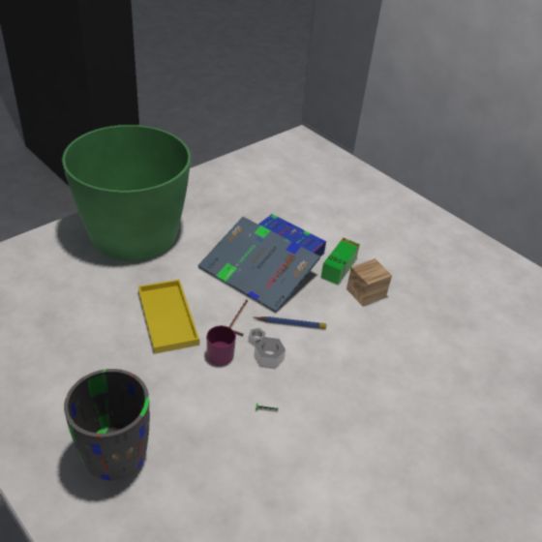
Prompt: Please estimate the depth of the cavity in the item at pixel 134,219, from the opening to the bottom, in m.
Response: 0.13

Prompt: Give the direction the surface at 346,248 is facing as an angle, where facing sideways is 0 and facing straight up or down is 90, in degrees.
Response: 90

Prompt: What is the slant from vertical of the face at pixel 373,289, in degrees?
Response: 0

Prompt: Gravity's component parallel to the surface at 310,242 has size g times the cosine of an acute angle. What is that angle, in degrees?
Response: 90

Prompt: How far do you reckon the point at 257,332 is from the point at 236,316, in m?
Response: 0.04

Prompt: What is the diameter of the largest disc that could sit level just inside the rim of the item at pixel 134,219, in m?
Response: 0.16

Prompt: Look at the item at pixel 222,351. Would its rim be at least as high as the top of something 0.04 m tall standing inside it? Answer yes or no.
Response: no

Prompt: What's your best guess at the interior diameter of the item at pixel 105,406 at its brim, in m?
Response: 0.07

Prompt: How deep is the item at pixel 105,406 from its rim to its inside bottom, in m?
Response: 0.08

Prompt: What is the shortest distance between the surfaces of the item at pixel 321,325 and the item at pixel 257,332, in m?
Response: 0.02

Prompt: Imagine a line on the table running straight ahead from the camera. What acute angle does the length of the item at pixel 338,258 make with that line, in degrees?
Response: 25

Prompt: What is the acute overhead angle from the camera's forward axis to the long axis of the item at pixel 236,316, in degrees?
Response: 18

